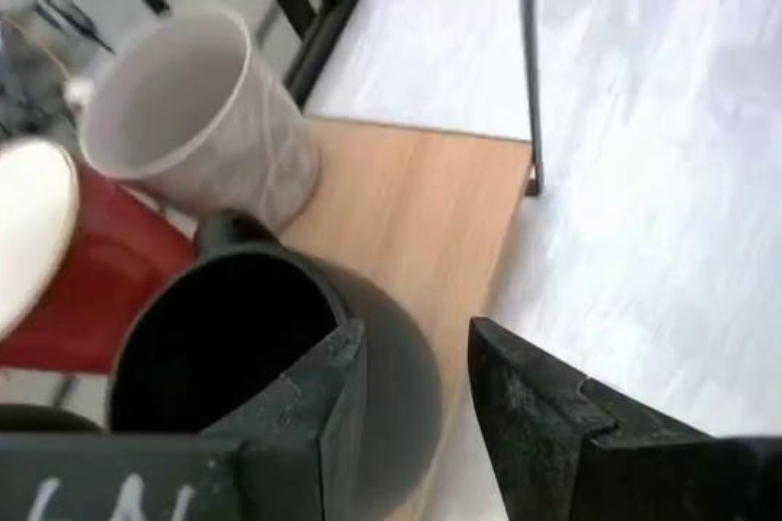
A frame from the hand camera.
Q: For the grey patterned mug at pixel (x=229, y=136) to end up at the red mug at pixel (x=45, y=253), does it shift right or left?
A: left
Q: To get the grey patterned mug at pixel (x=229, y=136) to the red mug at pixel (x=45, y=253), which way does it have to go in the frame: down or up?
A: down
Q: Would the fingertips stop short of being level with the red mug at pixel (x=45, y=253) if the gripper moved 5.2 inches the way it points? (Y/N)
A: N
